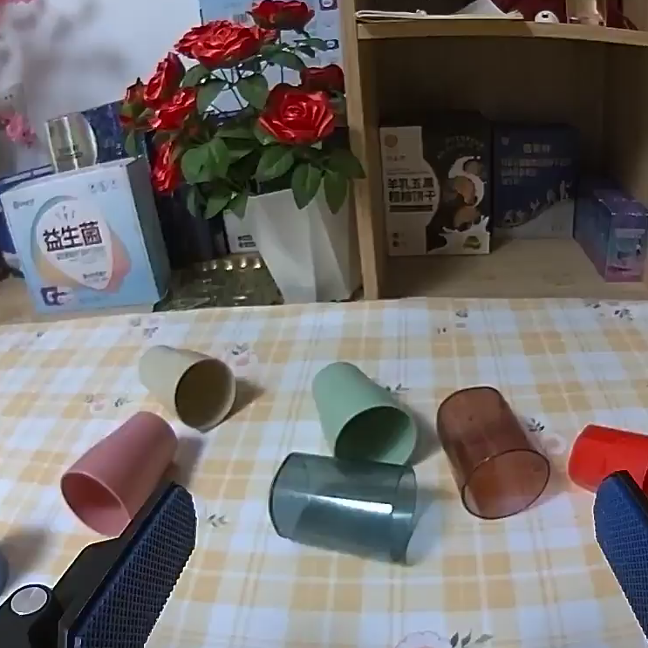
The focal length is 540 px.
Does the brown cup located at (497,467) measure wider than 92 mm across? Write 1 for yes and 0 for no.

0

The brown cup located at (497,467) — how long is it? Roughly is fine.

About 105 mm, I think.

Which is at less depth: the green cup located at (352,392) or the pink cup located at (115,475)?

The pink cup is nearer.

